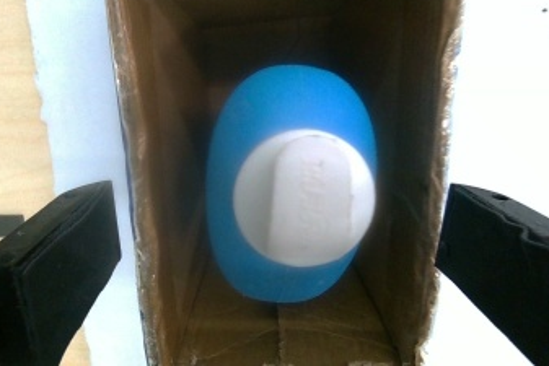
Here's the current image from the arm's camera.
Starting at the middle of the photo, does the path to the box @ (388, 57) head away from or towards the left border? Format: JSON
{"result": "away from"}
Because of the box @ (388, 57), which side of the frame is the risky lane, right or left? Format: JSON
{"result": "right"}
